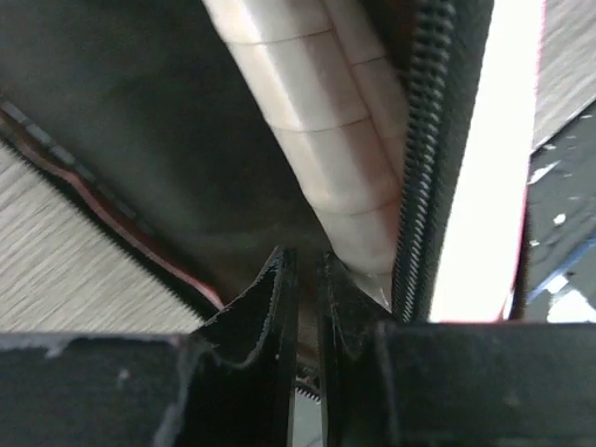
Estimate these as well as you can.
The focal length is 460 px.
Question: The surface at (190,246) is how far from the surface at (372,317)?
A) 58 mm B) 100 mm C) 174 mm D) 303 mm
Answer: B) 100 mm

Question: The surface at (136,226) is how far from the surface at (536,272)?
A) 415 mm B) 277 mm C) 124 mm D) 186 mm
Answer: D) 186 mm

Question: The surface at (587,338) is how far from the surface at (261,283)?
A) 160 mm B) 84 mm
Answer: B) 84 mm

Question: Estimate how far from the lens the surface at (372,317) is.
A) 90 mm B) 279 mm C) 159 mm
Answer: A) 90 mm

